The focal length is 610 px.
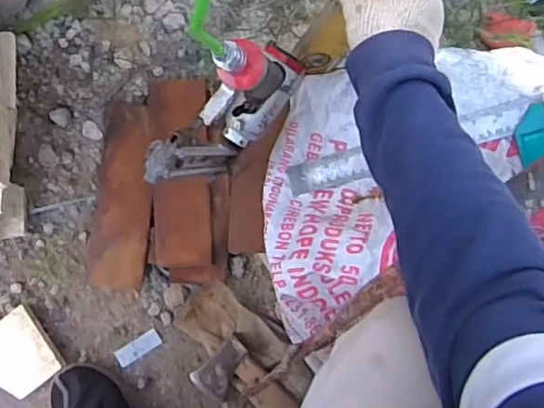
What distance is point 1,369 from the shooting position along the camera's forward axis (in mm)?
762

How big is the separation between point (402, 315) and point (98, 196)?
480 millimetres

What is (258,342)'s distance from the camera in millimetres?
790

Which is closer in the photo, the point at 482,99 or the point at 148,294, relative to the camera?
the point at 482,99

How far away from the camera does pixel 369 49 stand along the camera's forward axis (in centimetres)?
54.5

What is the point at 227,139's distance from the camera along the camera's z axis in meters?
0.686

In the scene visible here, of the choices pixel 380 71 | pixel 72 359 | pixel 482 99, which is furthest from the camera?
pixel 72 359

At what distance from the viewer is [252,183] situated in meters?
0.799

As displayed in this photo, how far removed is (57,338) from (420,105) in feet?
1.844

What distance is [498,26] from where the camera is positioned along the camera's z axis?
0.792 meters

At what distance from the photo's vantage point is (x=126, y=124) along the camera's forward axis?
82.0 centimetres

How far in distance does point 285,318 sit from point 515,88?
37.4 cm

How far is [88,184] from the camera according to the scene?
2.710ft

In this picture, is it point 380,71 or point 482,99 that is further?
point 482,99

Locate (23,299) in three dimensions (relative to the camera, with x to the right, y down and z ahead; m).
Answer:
(-0.335, 0.129, 0.811)

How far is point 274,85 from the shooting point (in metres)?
0.654

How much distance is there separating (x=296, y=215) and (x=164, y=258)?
0.197m

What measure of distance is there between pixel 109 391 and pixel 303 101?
0.438m

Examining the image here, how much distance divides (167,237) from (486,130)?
41.5cm

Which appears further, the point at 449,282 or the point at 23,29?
the point at 23,29

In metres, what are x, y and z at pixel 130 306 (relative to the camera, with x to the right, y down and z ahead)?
(-0.189, 0.137, 0.809)

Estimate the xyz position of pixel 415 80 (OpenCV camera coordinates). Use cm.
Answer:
(12.1, -10.5, 51.8)

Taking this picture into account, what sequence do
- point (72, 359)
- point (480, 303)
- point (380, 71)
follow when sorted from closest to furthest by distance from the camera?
point (480, 303), point (380, 71), point (72, 359)
